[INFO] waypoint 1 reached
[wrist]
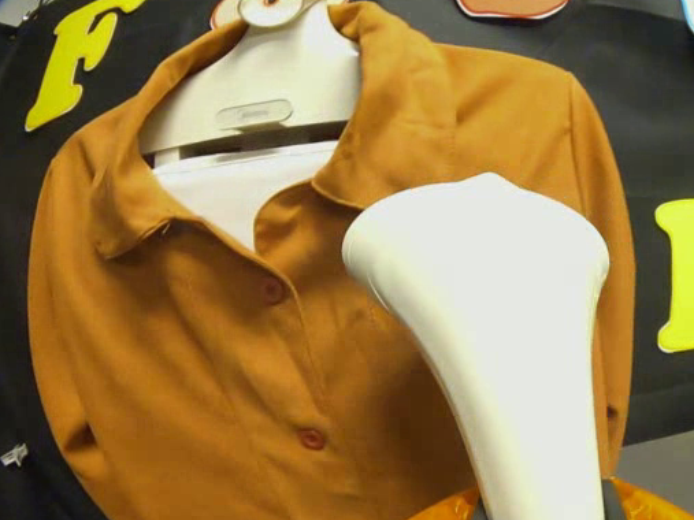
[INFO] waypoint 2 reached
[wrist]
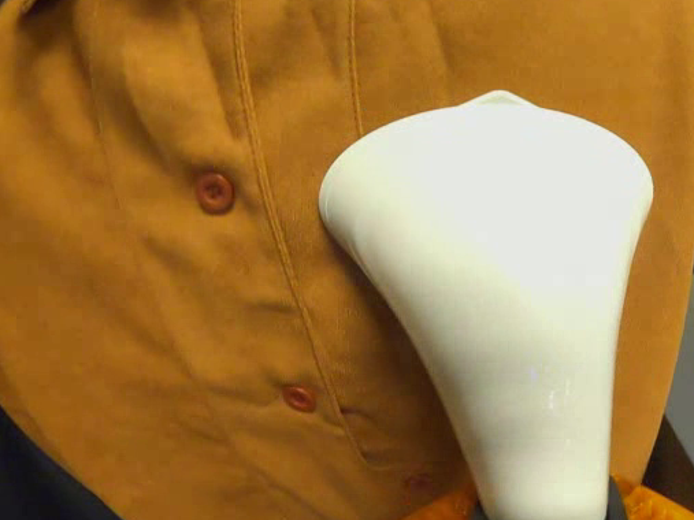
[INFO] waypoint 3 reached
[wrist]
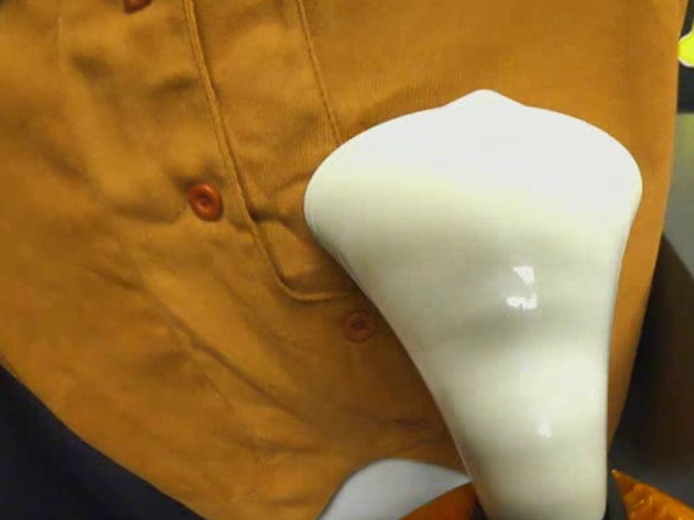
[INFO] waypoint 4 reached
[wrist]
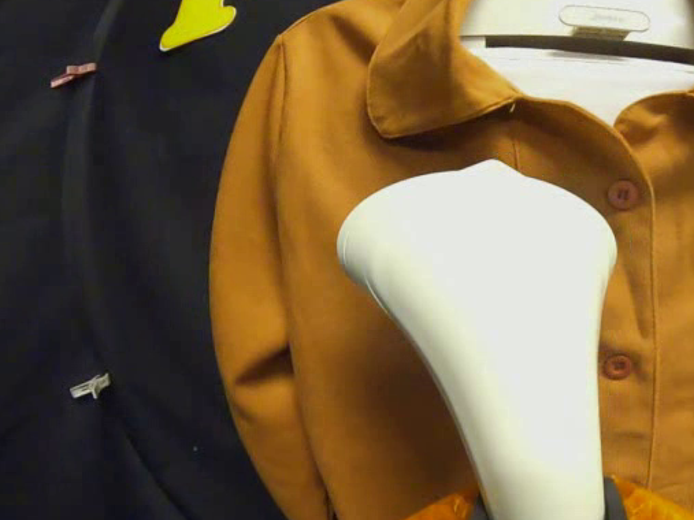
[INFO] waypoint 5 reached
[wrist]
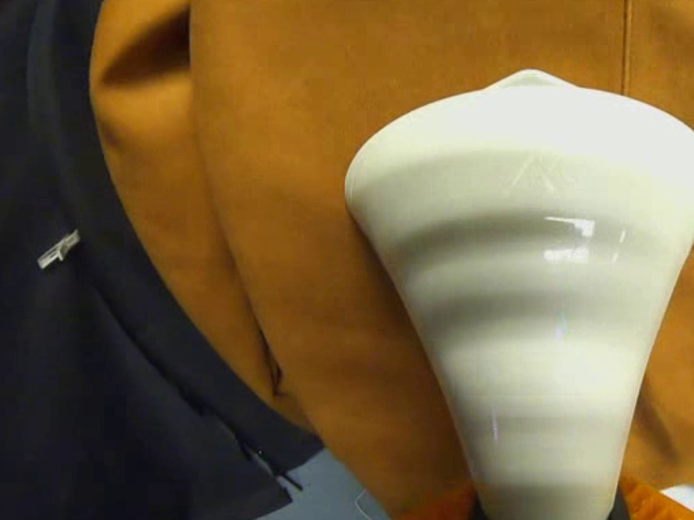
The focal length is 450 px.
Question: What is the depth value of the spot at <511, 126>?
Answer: The camera sees the spot at <511, 126> at a depth of 9.5 centimetres.

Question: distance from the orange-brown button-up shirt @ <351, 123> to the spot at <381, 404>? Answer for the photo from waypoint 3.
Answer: A straight line from the orange-brown button-up shirt @ <351, 123> to the spot at <381, 404> would be 13.8 centimetres long.

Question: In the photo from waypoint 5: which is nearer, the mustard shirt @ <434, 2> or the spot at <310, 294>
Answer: When the mustard shirt @ <434, 2> and the spot at <310, 294> are compared by distance to the camera, the closer is the mustard shirt @ <434, 2>.

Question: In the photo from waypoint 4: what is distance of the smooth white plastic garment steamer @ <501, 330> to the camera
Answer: The smooth white plastic garment steamer @ <501, 330> appears at a camera distance of 10.6 centimetres.

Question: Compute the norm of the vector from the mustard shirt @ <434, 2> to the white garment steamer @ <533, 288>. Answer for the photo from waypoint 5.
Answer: As the crow flies, the mustard shirt @ <434, 2> to the white garment steamer @ <533, 288> is 9.4 centimetres.

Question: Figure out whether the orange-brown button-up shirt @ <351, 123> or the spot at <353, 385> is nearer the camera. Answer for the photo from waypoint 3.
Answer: The spot at <353, 385> and the orange-brown button-up shirt @ <351, 123> differ in depth, and the closer of them is the orange-brown button-up shirt @ <351, 123>.

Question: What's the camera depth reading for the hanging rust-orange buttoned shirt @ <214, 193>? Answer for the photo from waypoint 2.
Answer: From the lens, the hanging rust-orange buttoned shirt @ <214, 193> is about 15.4 centimetres away.

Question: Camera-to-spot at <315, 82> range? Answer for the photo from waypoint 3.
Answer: Measured from the camera, the spot at <315, 82> is 13.1 centimetres away.

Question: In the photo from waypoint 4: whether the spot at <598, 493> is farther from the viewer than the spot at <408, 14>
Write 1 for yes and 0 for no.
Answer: 0

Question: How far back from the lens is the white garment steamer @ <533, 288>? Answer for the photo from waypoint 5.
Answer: The photo places the white garment steamer @ <533, 288> at a depth of 9.3 centimetres.

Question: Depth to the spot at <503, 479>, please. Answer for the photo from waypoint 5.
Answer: From the lens, the spot at <503, 479> is about 9.6 centimetres away.

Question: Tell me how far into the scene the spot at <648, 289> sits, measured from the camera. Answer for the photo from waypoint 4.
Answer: Measured from the camera, the spot at <648, 289> is 18.3 centimetres away.

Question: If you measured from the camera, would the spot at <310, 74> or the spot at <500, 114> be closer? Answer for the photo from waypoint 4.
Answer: Of the spot at <310, 74> and the spot at <500, 114>, the shallower in depth is the spot at <500, 114>.

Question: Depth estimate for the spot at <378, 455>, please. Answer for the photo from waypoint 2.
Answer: The scene depth at the spot at <378, 455> is 18.9 centimetres.

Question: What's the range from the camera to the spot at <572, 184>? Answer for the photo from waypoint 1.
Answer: The spot at <572, 184> appears at a camera distance of 22.8 centimetres.

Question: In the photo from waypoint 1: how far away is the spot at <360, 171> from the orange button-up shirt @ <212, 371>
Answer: The distance separating the orange button-up shirt @ <212, 371> and the spot at <360, 171> is roughly 15.4 centimetres.

